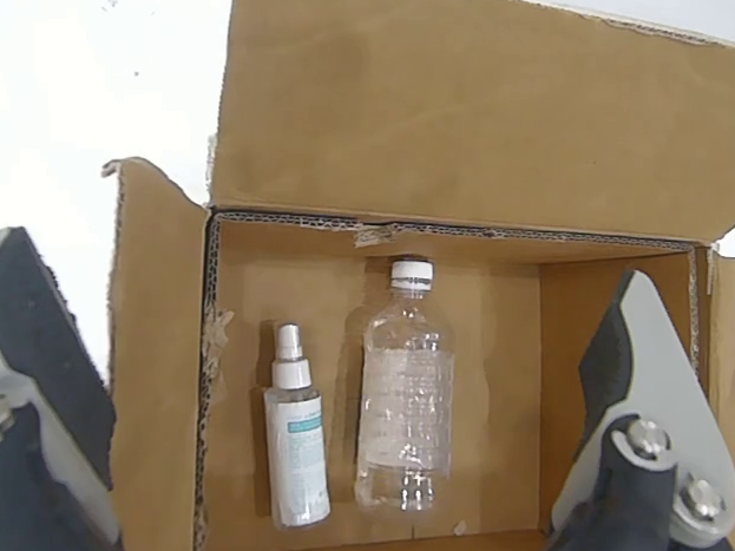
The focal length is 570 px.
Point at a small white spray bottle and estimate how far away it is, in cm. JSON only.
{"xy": [295, 434], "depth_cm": 38.0}
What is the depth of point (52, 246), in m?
0.384
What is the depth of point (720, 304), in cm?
33.7
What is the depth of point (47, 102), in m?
0.388
